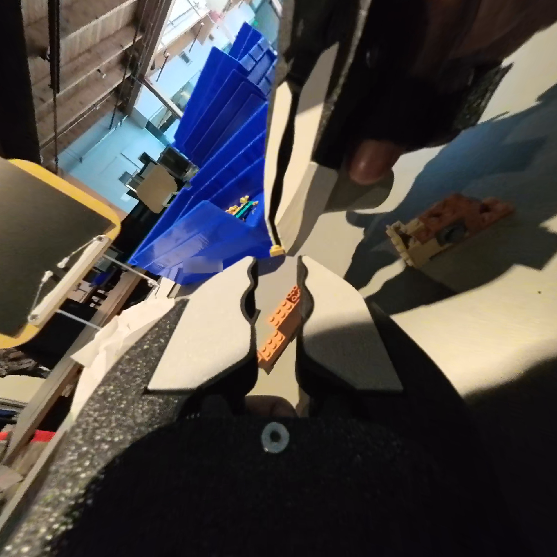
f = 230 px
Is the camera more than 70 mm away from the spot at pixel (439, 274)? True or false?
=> True.
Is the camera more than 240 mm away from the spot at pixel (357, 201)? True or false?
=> False.
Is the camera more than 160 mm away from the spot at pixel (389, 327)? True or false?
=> False.
